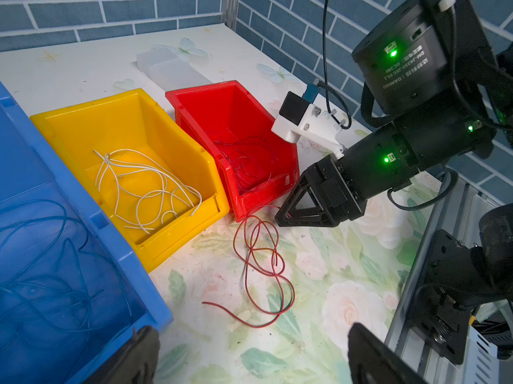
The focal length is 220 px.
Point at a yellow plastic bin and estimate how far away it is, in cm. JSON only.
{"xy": [118, 122], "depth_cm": 26.8}
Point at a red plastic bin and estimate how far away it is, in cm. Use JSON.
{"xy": [223, 117], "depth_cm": 35.5}
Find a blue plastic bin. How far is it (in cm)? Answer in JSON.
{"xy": [52, 287], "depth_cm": 20.6}
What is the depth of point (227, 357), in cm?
21.2
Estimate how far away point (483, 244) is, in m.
0.258
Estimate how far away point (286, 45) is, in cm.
59.1
